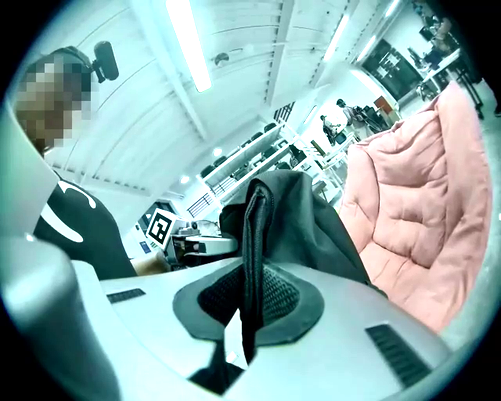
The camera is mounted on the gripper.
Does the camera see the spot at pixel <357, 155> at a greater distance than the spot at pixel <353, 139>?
No.

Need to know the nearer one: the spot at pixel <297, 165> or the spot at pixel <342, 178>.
The spot at pixel <297, 165>.

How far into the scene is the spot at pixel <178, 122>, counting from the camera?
Around 6 feet.

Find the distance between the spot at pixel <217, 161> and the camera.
Around 7 feet.

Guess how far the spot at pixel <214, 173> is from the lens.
Around 7 feet.

